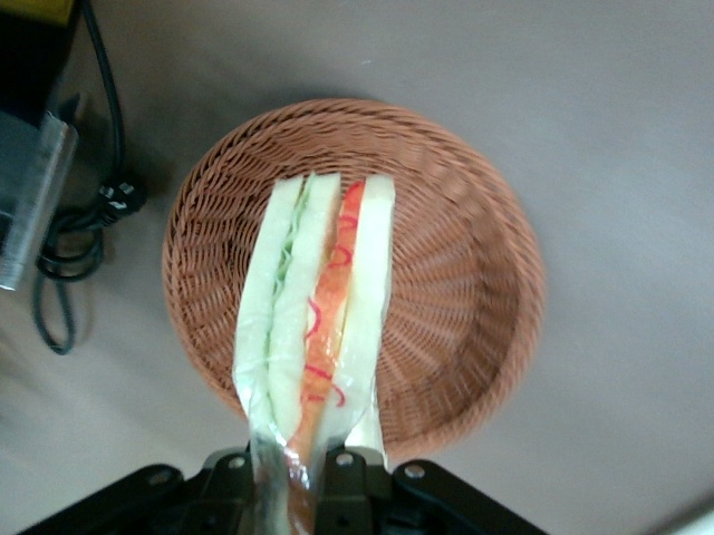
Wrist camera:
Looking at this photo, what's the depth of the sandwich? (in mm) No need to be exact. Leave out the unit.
146
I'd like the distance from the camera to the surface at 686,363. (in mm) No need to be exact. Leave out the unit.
339
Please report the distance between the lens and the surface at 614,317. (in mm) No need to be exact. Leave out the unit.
338
